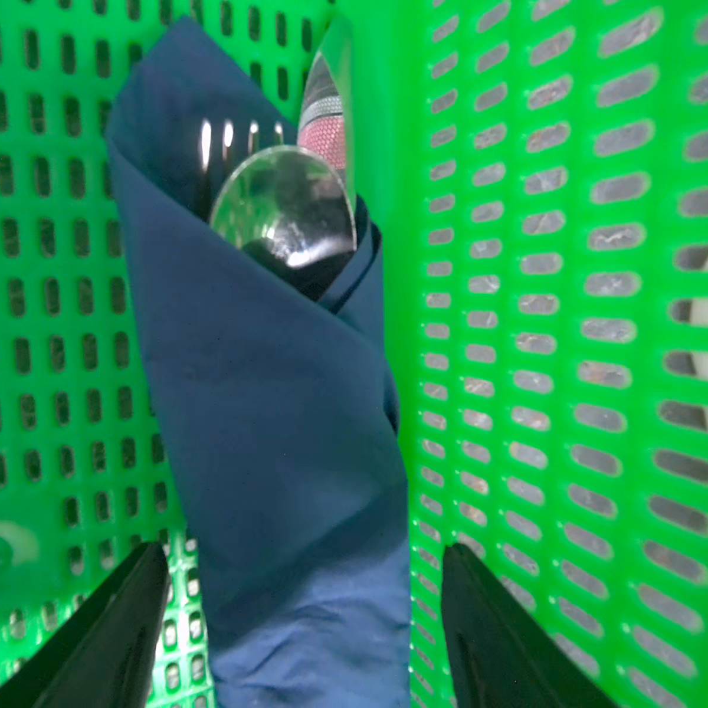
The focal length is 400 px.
alignment offset from the tool axis to the green basket at (615, 207) ... 5.5 cm right; 7.6 cm up
the green basket at (615, 207) depth along approach from fingertips ... 0.9 cm
